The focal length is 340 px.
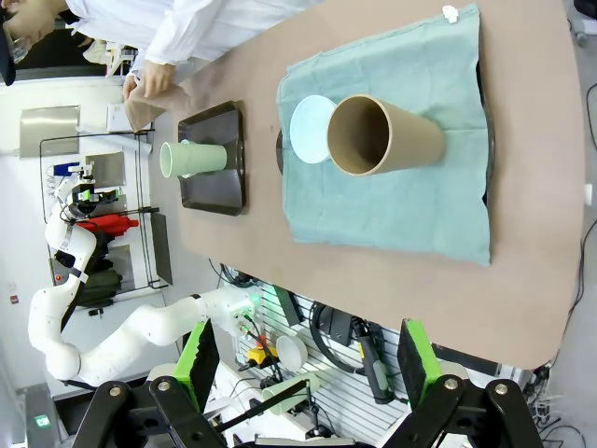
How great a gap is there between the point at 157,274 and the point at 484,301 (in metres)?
4.644

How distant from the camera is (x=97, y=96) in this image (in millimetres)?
3388

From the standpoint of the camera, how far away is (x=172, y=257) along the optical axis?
3.866 metres

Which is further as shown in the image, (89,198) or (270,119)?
(89,198)

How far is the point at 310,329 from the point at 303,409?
288 millimetres

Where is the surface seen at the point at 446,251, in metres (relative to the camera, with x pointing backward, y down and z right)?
(-0.430, 0.027, 0.193)

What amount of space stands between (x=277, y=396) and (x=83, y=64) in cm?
441.5

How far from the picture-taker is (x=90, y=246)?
36.20 inches

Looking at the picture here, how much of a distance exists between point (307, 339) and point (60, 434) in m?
4.386

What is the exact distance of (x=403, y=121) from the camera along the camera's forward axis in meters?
0.329

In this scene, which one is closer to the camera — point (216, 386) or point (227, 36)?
point (227, 36)

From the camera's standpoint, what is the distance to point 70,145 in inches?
128.13

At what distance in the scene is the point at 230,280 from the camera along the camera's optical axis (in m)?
1.169

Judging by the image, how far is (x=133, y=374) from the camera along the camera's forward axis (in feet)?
12.637

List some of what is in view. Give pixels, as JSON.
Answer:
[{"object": "brown cup", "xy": [387, 135]}]

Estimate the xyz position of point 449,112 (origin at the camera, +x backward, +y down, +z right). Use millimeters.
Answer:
(-403, -159, 194)

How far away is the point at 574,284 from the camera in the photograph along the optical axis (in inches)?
12.42

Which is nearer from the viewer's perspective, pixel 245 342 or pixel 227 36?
pixel 227 36
